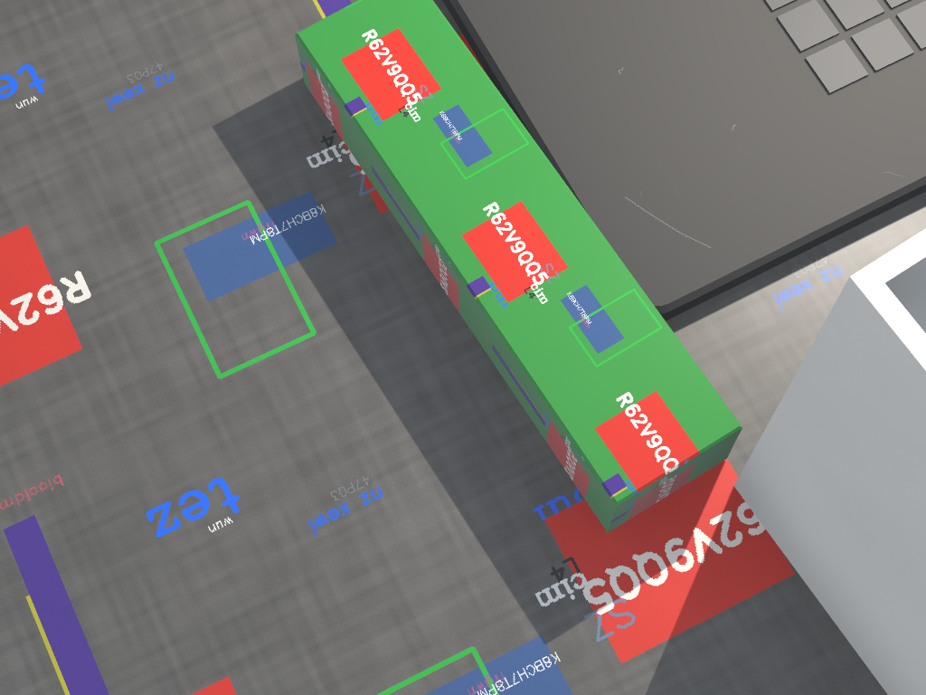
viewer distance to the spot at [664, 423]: 48 centimeters.
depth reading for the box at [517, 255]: 50 centimeters.
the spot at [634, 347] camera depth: 49 centimeters.
